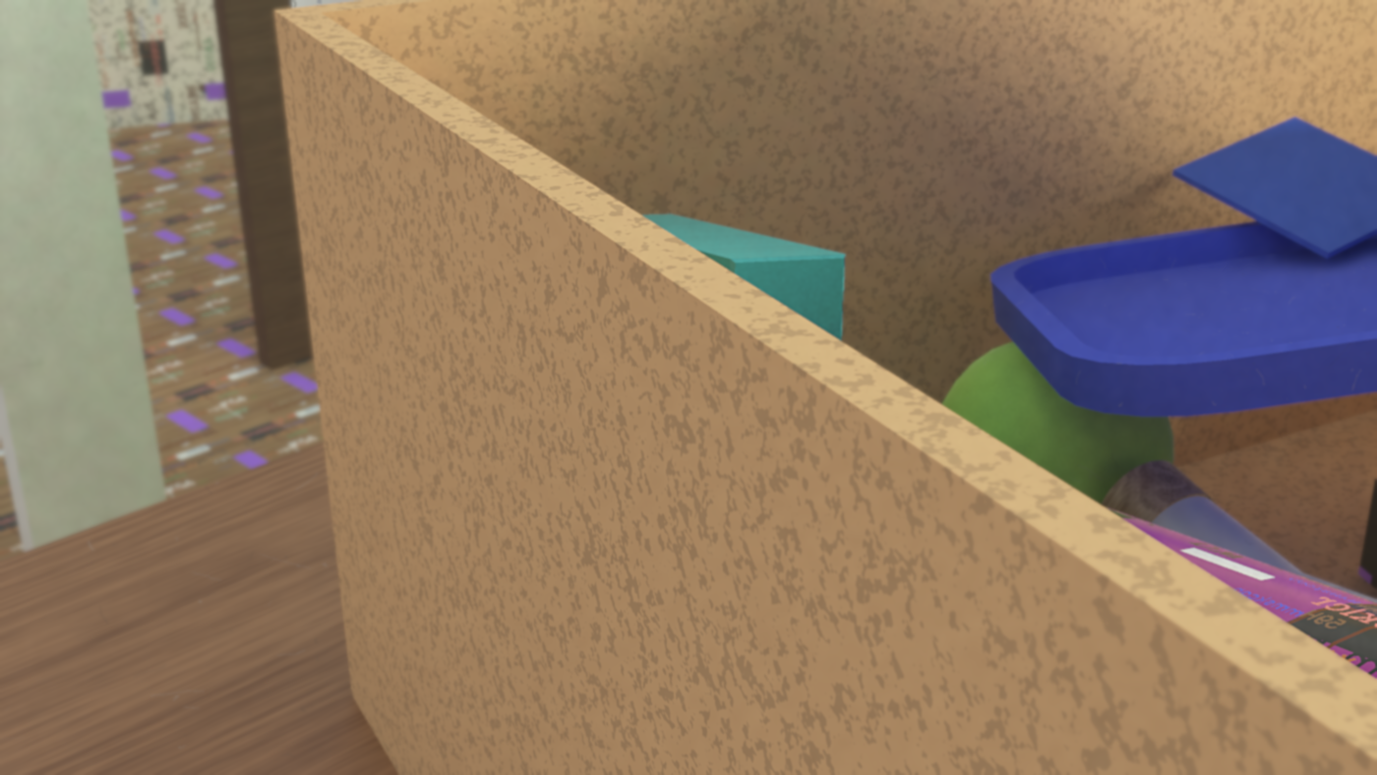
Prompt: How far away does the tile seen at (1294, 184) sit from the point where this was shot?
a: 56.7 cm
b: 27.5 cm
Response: a: 56.7 cm

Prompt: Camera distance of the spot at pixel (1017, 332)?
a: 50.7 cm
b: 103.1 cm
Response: a: 50.7 cm

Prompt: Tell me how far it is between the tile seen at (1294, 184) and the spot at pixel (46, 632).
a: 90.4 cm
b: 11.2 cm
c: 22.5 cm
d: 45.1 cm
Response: d: 45.1 cm

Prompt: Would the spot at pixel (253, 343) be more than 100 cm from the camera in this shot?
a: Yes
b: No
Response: a: Yes

